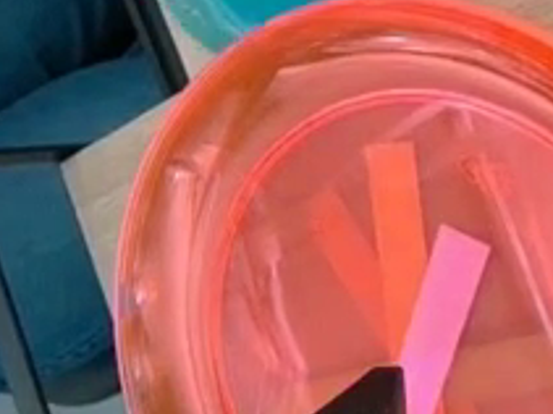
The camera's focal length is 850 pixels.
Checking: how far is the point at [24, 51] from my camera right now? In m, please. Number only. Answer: 0.673
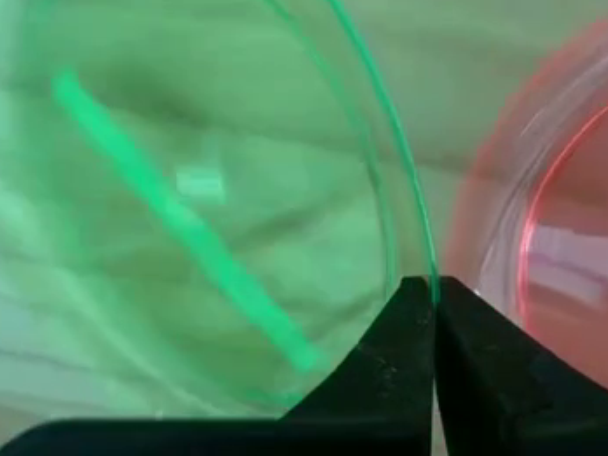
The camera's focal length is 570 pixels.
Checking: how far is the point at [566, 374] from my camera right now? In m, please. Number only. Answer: 0.065
